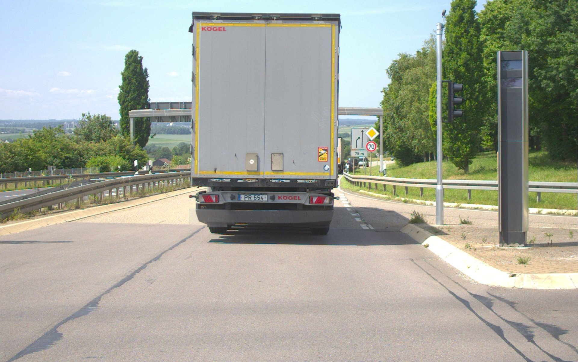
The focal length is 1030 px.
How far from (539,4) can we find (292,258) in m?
41.4

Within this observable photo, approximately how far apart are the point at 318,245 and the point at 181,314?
7.76 meters

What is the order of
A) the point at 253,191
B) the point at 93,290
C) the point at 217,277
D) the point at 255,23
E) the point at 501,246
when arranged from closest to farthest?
1. the point at 93,290
2. the point at 217,277
3. the point at 501,246
4. the point at 255,23
5. the point at 253,191

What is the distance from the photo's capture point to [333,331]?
29.6 ft

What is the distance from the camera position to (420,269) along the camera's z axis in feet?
46.9

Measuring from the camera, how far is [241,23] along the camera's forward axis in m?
17.3

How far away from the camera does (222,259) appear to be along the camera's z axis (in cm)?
1527

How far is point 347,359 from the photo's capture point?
787 cm

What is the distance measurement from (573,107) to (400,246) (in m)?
34.5

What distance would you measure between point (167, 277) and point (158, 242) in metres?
5.00

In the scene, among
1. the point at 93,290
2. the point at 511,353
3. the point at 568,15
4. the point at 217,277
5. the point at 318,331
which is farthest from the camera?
the point at 568,15

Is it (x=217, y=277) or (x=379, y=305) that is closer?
(x=379, y=305)

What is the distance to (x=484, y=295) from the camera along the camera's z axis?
455 inches

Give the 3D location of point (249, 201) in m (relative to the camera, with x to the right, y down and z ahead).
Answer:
(-0.64, 0.42, 17.57)

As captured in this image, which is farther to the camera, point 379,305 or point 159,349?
point 379,305

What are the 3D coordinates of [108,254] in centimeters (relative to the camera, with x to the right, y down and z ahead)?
(-275, 117, 1586)

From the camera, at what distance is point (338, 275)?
531 inches

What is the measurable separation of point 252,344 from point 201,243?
956 cm

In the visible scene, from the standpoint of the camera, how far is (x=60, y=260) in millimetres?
14852

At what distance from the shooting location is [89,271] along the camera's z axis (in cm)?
1342

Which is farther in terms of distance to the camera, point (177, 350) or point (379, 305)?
point (379, 305)

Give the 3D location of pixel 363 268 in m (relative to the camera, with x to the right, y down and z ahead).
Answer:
(1.07, 1.26, 14.37)

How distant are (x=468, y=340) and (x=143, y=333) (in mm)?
2784
